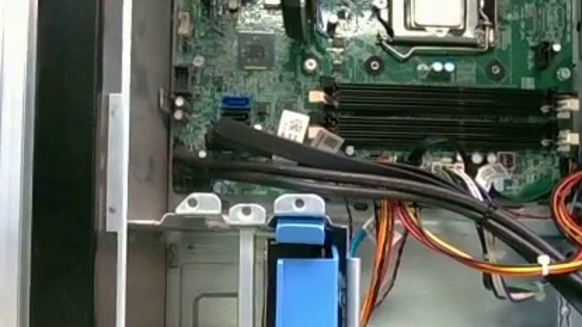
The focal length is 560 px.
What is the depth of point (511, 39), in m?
0.345
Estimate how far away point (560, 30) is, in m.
0.348
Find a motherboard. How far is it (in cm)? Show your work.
Pixel: (358, 18)
Opposite edges: (176, 35), (572, 39)
Span in the image = √((572 − 176)² + (39 − 35)²) = 396 px
Real span ≈ 24.5 cm
Depth = focal length × real span ÷ span in the image = 560 × 24.5 ÷ 396 = 34.6 cm
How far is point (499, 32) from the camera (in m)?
0.345
